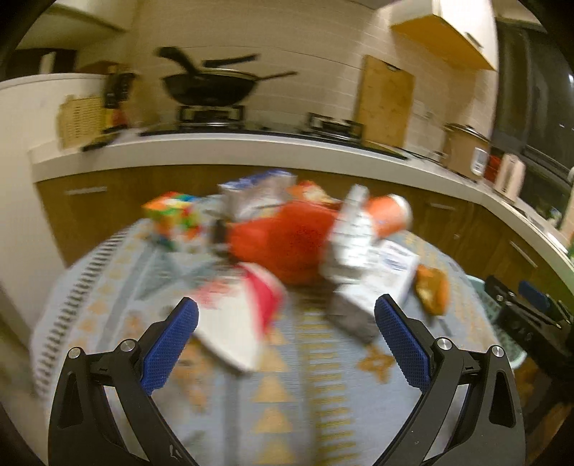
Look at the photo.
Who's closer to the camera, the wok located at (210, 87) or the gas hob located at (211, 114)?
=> wok
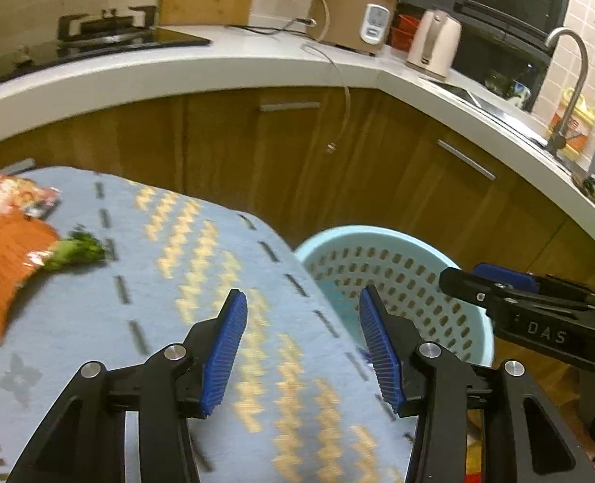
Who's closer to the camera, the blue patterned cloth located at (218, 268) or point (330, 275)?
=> blue patterned cloth located at (218, 268)
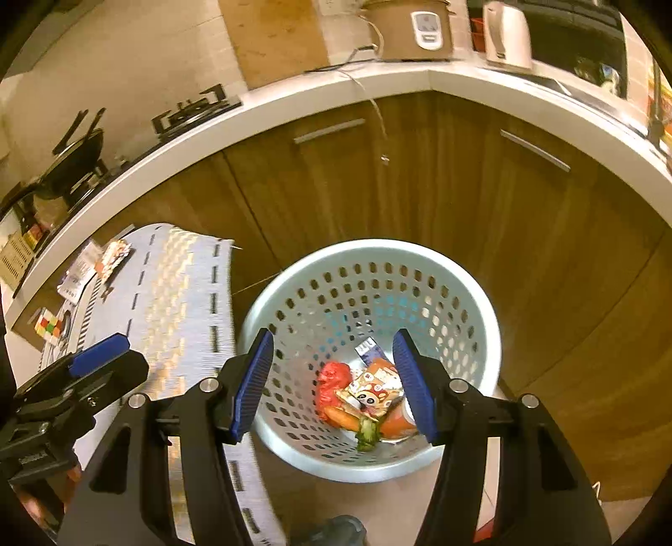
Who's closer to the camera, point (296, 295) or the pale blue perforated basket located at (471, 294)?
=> pale blue perforated basket located at (471, 294)
